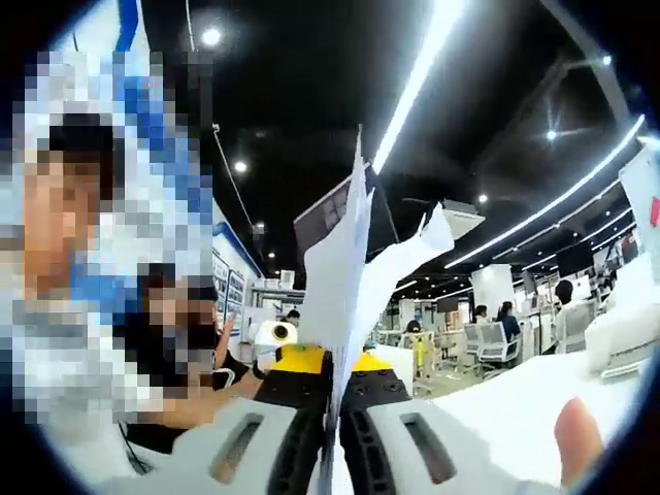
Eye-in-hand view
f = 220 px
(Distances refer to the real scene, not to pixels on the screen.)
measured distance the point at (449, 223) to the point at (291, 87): 287cm
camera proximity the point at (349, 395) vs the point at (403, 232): the point at (349, 395)
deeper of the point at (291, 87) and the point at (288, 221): the point at (288, 221)
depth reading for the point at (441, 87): 142cm
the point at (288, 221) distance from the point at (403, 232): 216cm
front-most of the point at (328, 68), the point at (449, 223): the point at (328, 68)
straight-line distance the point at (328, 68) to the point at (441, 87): 108cm
